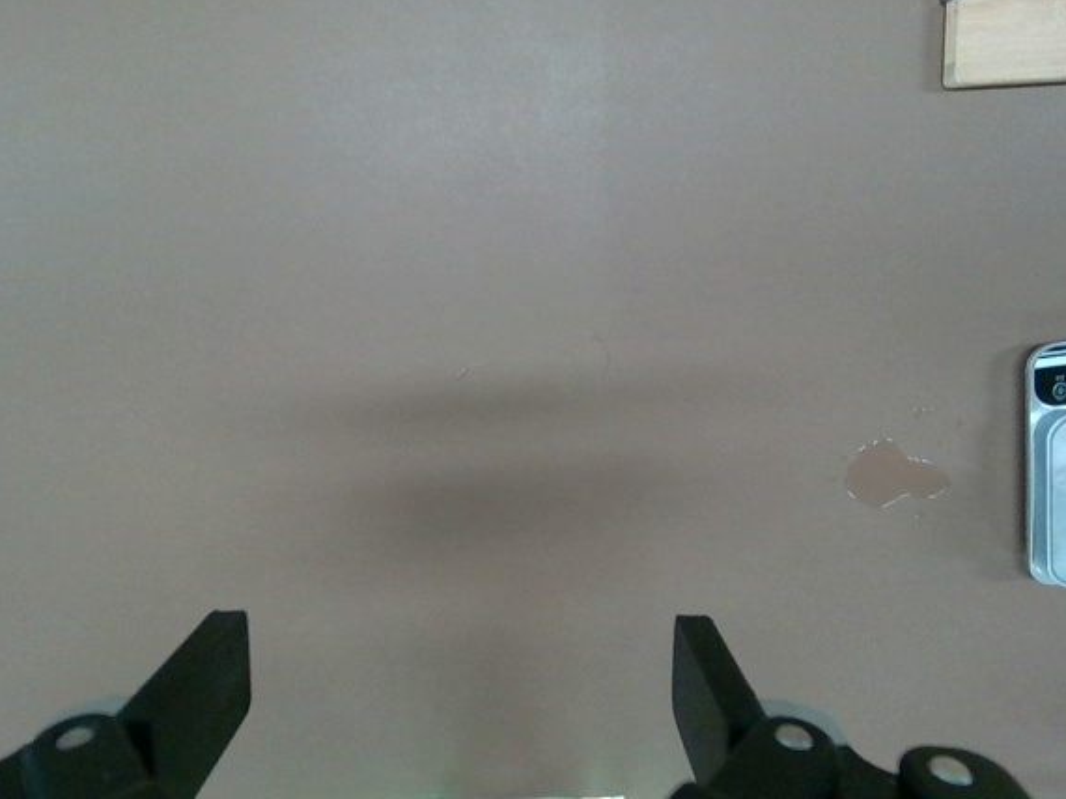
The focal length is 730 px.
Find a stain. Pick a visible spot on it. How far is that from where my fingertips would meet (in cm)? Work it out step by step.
Where the fingertips would meet: at (464, 632), depth ≈ 16.4 cm
Stain: at (883, 476), depth ≈ 59.7 cm
Forward = object depth − fingertip depth = 59.7 − 16.4 = 43.3 cm
Right of the fingertips ≈ 32.1 cm
Down from the fingertips ≈ 3.5 cm
Straight-line distance = √(forward² + right² + down²) = √(43.3² + 32.1² + 3.5²) = 54.0 cm
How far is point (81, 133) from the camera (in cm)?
55.5
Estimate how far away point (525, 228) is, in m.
0.56
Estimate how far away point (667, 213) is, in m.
0.56
